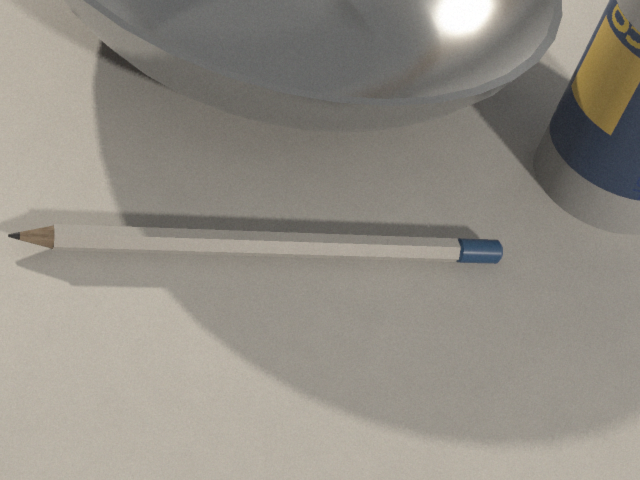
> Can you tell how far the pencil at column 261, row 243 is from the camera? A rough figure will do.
36 cm
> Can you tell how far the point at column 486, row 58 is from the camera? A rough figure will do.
43 cm
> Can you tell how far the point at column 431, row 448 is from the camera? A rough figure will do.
33 cm
